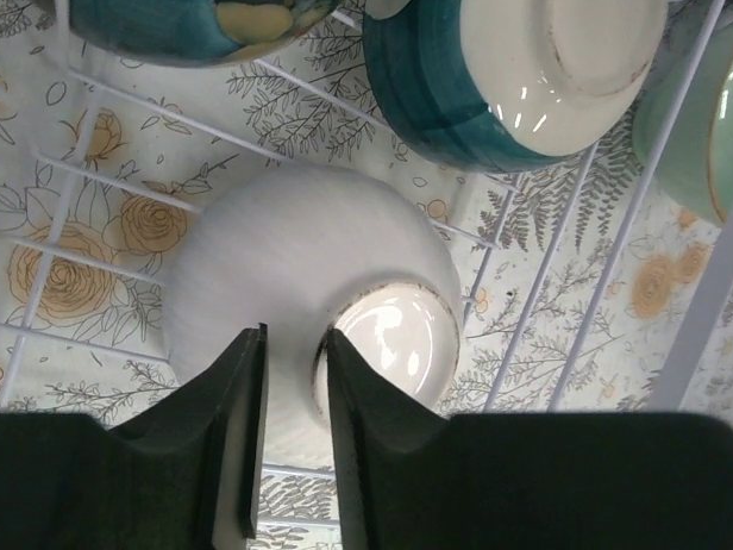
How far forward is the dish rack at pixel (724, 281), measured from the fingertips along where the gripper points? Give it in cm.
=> It's 5.2 centimetres.
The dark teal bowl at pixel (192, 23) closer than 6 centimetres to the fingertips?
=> No
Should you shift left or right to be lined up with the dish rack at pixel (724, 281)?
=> My answer: right.
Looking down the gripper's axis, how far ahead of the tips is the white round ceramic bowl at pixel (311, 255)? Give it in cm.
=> I'd say 2.2 centimetres.
